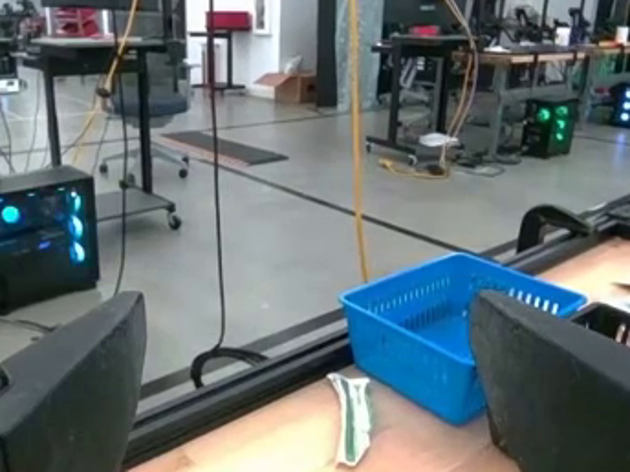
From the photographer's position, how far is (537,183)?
10.139ft

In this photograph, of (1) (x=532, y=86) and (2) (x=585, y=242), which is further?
(1) (x=532, y=86)

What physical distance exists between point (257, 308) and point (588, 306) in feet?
4.90

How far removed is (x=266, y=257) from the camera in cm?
223.7

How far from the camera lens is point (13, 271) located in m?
1.78

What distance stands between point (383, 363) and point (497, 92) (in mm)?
3188

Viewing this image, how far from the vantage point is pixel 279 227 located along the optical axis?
8.269 feet

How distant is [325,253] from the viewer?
2296 mm

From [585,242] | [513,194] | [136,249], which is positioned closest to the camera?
[585,242]

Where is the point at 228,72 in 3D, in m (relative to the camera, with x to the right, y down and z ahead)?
(-0.778, -1.451, 5.142)

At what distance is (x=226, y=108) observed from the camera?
4.81 metres

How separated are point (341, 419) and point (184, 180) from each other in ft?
9.28

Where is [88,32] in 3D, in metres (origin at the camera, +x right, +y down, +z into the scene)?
(-0.901, -0.812, 2.237)

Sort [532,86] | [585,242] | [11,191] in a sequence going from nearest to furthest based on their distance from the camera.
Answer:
[585,242]
[11,191]
[532,86]

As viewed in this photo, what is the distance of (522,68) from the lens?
363.5cm

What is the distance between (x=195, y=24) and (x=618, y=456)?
495.5 cm

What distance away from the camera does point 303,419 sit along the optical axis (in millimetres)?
384

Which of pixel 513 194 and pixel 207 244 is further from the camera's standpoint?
pixel 513 194

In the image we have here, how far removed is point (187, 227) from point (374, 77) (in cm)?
250.2

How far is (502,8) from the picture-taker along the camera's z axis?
347.7 cm

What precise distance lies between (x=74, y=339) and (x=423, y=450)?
1.044 feet

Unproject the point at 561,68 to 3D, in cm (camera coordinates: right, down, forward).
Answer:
(157.0, -108.2, 394.3)

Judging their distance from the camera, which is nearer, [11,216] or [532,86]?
[11,216]
